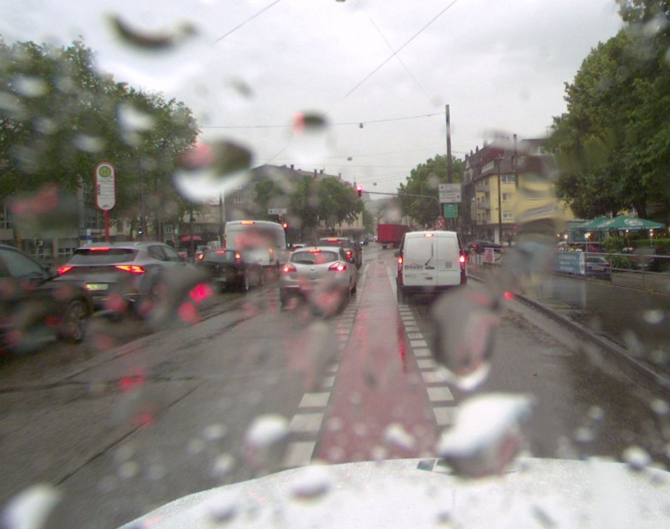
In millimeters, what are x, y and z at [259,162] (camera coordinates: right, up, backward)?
(-5348, 7978, -48463)

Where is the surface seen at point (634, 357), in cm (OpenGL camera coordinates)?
(354, -110, -642)

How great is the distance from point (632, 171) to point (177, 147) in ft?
204

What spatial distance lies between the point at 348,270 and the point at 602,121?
14184 millimetres

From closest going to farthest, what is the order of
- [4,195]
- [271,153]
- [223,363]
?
[223,363]
[271,153]
[4,195]

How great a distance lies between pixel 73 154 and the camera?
53.1 meters

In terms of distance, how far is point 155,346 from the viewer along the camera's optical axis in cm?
965

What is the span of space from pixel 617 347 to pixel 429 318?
689 centimetres

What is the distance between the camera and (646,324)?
846 cm

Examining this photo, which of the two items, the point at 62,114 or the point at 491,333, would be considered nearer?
the point at 491,333

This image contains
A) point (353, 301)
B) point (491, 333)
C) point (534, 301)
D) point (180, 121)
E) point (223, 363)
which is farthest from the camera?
point (180, 121)

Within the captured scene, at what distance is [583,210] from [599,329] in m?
42.4

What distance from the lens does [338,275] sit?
15.1 m

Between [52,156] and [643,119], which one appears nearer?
[643,119]

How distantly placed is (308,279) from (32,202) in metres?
53.0

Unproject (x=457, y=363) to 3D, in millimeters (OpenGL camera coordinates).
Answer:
(2954, -2299, -13612)

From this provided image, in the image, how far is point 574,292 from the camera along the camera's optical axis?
1883 centimetres

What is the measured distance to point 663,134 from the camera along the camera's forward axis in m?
17.9

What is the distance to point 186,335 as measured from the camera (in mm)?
10916

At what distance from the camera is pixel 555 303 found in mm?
11907

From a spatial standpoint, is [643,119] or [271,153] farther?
[271,153]

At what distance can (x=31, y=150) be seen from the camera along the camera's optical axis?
54.9 m

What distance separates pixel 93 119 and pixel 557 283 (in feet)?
150
